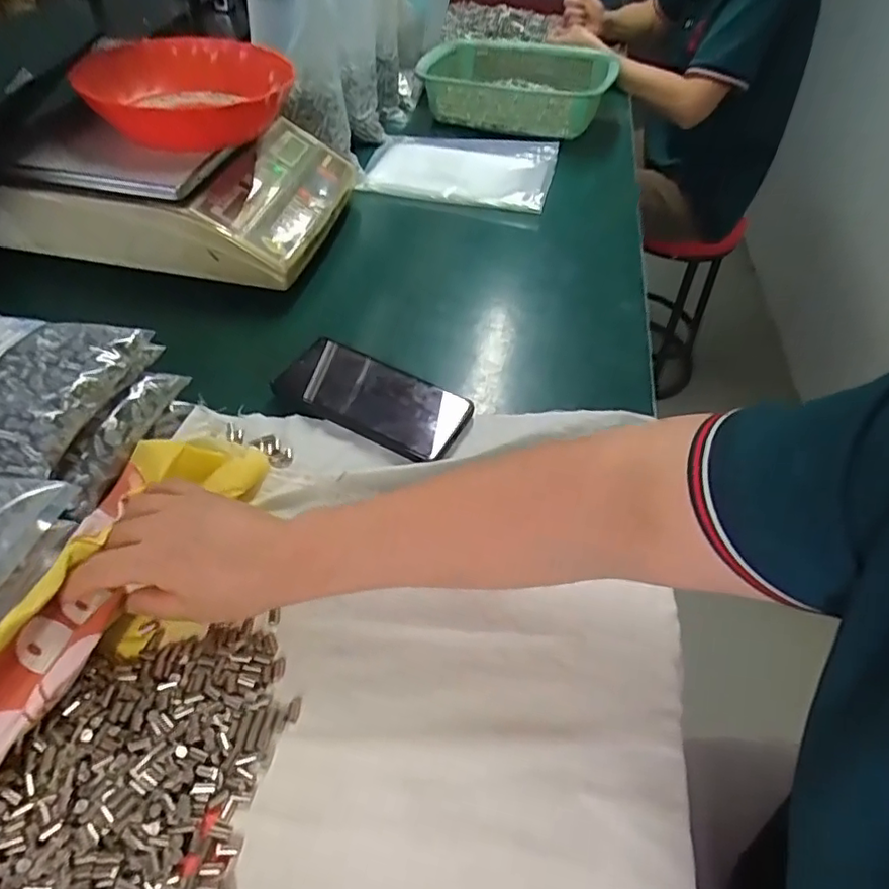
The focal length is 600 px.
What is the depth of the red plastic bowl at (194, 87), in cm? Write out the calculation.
Endpoints: (67, 80), (294, 80)
Real size ≈ 23.6 cm
Size in the image = 294 − 67 = 227 px
Distance = focal length × real size ÷ size in the image = 600 × 23.6 ÷ 227 = 62.4 cm
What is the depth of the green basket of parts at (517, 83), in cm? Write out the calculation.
Endpoints: (415, 67), (611, 87)
Real size ≈ 31.9 cm
Size in the image = √((611 − 415)² + (87 − 67)²) = 197 px
Distance = focal length × real size ÷ size in the image = 600 × 31.9 ÷ 197 = 97.2 cm
